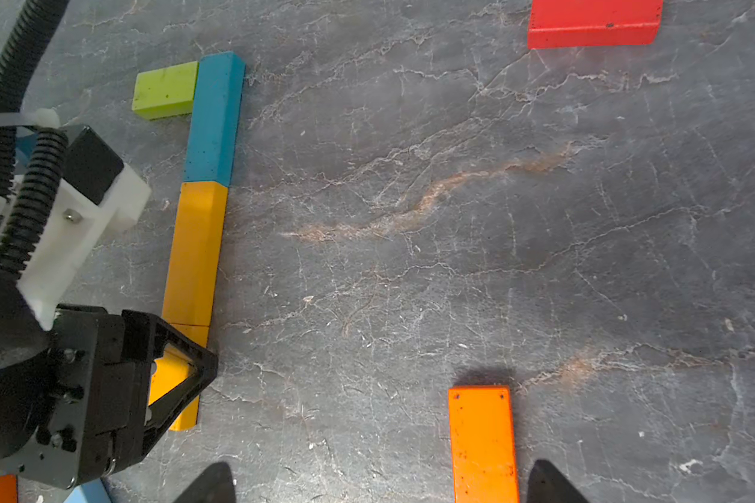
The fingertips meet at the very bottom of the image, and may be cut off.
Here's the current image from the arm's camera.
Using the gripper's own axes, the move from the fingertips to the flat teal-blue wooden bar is 12cm left, 5cm up and 23cm forward.
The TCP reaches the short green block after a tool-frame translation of 17cm left, 6cm up and 26cm forward.
